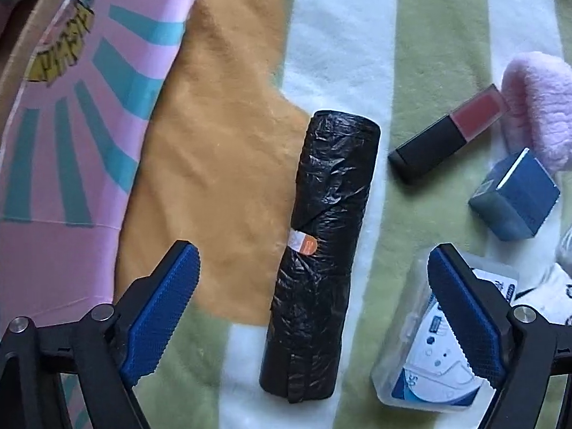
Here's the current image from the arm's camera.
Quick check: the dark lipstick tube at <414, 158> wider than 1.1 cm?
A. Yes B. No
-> A
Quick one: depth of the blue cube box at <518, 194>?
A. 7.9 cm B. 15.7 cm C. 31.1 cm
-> B
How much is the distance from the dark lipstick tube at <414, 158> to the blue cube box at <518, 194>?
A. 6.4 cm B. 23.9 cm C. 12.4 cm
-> A
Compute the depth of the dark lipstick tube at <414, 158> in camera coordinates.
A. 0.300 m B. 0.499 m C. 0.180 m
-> C
